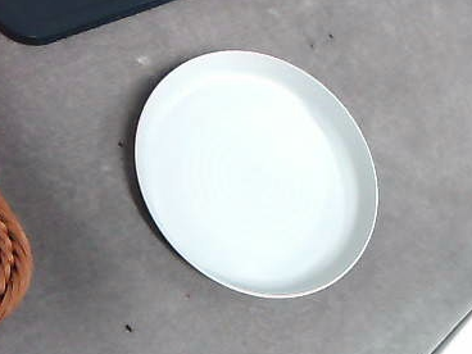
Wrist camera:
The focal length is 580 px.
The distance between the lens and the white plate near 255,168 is 424 millimeters.
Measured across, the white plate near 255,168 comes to 186 millimeters.
